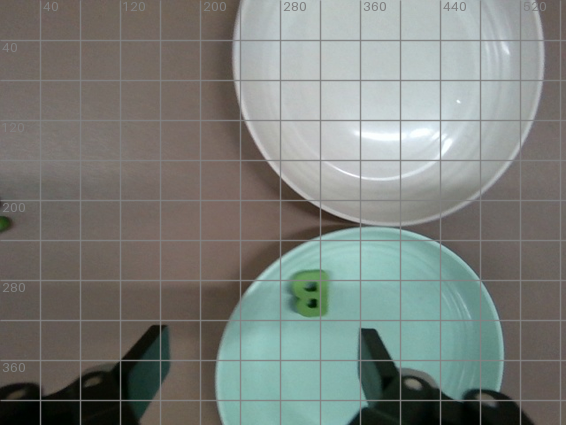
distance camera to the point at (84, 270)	0.225 m
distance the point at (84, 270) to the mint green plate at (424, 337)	0.243 m
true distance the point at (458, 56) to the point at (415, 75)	0.033 m
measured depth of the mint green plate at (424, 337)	0.251 m
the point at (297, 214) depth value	0.238 m
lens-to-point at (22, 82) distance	0.210 m
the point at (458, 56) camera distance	0.234 m
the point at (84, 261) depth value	0.225 m
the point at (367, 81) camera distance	0.230 m
